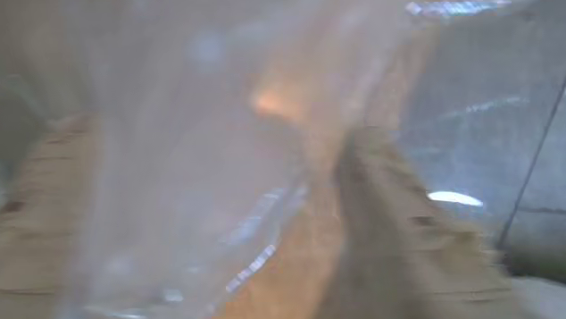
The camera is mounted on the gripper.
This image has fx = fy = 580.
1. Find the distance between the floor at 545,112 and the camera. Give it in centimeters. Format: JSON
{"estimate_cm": 69}
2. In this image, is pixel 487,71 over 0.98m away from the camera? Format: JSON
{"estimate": false}
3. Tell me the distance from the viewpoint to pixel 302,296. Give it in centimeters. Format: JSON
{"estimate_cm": 74}
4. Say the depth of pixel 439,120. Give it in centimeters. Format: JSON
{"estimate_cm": 67}
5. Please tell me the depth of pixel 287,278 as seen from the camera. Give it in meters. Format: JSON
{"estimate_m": 0.72}
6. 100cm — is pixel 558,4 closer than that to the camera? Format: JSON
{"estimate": true}
